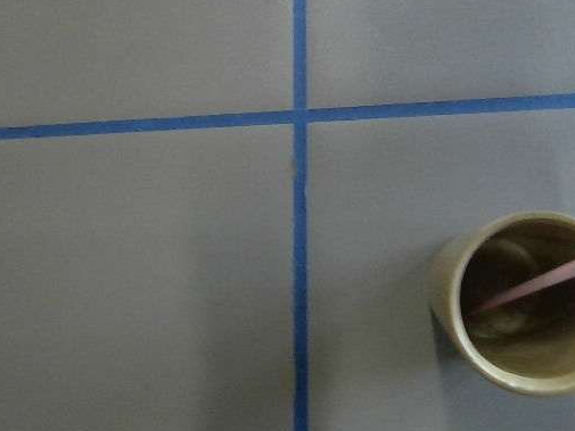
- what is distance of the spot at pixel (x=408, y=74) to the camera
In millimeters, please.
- The depth is 382 mm.
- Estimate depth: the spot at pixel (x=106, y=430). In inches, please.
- Estimated at 16.0 in.
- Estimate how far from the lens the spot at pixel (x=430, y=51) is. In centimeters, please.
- I'd say 38.0 cm.
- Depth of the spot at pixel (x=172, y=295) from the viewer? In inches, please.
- Roughly 15.9 in.
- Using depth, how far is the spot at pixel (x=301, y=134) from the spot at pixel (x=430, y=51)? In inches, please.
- Approximately 4.5 in.
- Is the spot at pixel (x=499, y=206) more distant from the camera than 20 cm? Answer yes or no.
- Yes
